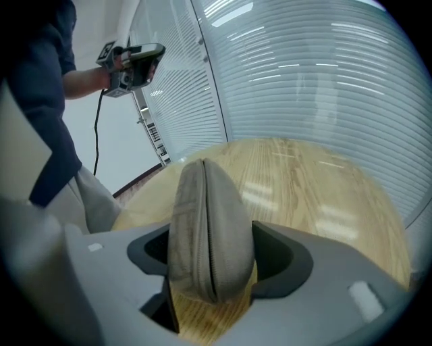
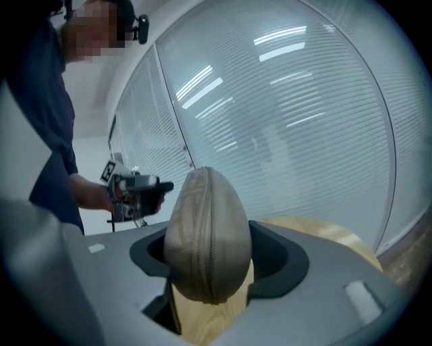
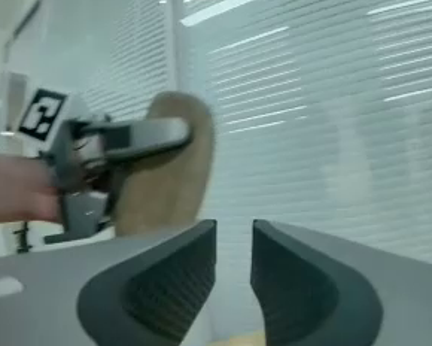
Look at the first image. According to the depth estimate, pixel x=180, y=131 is 84.1 cm from the camera.
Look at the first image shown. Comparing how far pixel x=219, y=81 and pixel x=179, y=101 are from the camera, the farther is pixel x=179, y=101.
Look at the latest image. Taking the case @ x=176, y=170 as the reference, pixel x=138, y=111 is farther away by 46.0 cm.
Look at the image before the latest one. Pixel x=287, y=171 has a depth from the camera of 37.1 cm.
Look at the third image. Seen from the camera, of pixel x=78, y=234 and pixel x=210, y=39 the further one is pixel x=210, y=39.
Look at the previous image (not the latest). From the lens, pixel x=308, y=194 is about 34.2 cm away.
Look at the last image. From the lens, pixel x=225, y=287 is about 58.8 cm away.
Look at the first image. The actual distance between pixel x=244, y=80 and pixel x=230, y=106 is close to 13.3 cm.
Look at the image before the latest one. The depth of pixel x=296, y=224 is 35.9 cm.
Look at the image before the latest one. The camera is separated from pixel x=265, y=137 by 38.4 cm.
